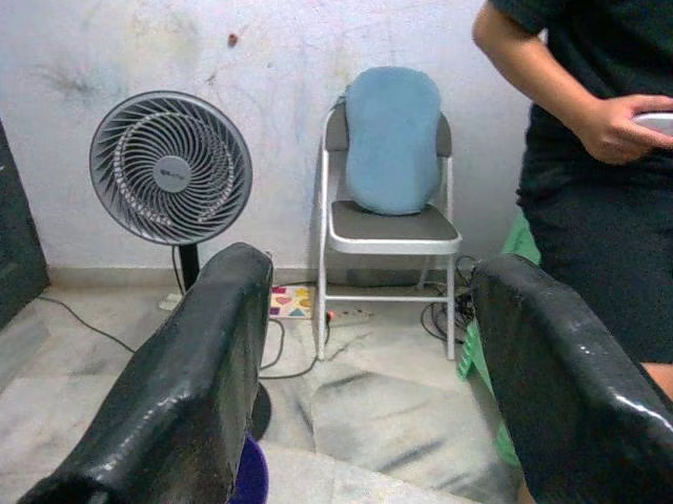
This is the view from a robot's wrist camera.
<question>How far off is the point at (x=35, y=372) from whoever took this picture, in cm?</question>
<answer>118.6 cm</answer>
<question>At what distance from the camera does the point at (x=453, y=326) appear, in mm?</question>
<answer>1288 mm</answer>
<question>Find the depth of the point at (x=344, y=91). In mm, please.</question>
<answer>1337 mm</answer>
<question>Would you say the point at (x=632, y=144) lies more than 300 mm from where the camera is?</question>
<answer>Yes</answer>
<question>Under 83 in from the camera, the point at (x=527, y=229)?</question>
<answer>Yes</answer>
